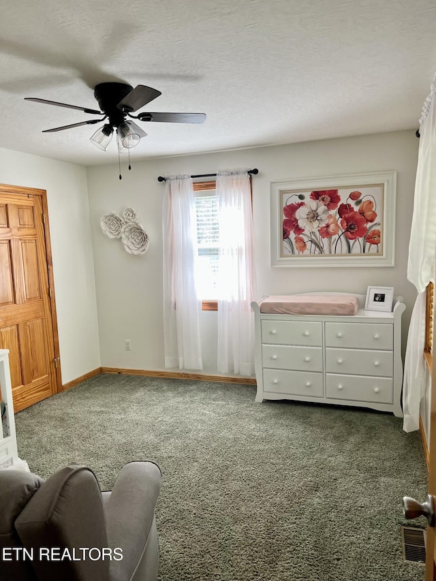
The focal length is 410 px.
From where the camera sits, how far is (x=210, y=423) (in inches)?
138

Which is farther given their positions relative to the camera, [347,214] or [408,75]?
[347,214]

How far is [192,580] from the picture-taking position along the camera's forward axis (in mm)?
1860

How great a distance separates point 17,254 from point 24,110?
160 centimetres

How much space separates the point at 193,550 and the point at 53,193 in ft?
12.0

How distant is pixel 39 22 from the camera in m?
1.69

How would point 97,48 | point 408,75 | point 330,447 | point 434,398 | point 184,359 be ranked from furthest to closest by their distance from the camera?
1. point 184,359
2. point 330,447
3. point 408,75
4. point 97,48
5. point 434,398

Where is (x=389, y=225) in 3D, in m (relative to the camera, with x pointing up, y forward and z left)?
(0.60, 3.78, -1.57)

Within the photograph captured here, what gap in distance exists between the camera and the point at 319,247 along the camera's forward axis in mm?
4039

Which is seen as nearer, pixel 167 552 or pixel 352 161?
pixel 167 552

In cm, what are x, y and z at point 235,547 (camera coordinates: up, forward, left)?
(-128, 205, -9)

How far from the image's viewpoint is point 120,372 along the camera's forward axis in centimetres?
499

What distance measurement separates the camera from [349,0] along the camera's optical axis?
159 centimetres

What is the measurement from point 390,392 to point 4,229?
3.73 m

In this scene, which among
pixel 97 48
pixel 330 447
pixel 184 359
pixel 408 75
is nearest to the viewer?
pixel 97 48

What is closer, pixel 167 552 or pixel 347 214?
pixel 167 552

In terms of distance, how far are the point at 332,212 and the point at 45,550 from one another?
3640 millimetres

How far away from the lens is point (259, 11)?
1.65 metres

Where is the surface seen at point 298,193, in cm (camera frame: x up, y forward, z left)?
(96, 406, -79)

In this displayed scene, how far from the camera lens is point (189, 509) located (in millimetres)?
2352

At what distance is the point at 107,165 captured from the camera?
4.77m

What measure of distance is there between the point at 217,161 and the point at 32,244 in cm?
207

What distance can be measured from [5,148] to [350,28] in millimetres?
3228
